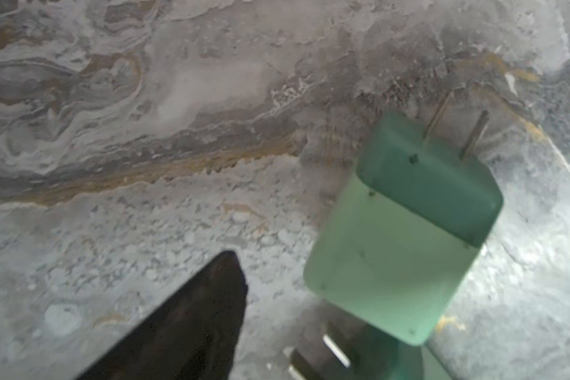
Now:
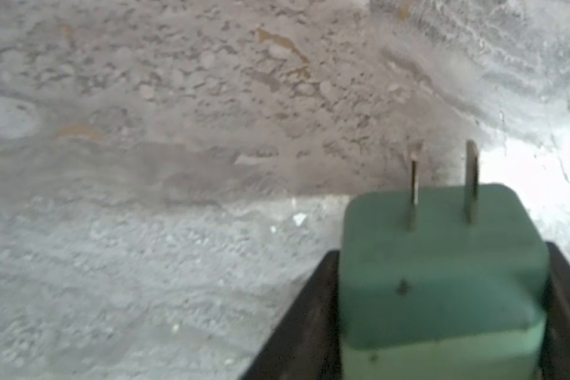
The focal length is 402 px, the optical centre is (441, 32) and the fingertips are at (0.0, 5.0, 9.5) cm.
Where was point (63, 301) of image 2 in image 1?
out of view
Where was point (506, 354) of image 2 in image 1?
out of view
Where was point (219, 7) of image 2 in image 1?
[191, 195]
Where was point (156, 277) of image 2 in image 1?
out of view
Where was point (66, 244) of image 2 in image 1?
out of view
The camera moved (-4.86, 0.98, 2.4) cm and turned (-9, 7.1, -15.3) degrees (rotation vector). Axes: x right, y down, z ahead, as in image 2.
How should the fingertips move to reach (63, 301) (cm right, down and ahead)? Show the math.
Match in image 1: out of view, so can't triangulate
Estimated depth: about 10.5 cm
Right of the camera: about -9.9 cm
Down from the camera: about 6.6 cm
Offset = (right, down, depth) - fingertips = (-9.9, 6.6, 10.5) - (0.0, 5.0, 9.5) = (-9.9, 1.6, 1.0) cm
Between the fingers? no
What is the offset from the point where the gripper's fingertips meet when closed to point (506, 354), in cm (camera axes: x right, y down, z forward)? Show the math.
Match in image 1: out of view, so can't triangulate
Estimated depth: about 7.6 cm
Right of the camera: about 1.3 cm
Down from the camera: about 5.7 cm
Offset = (right, down, depth) - fingertips = (1.3, 5.7, 7.6) - (0.0, 5.0, 9.5) = (1.3, 0.7, -1.9) cm
Between the fingers? yes
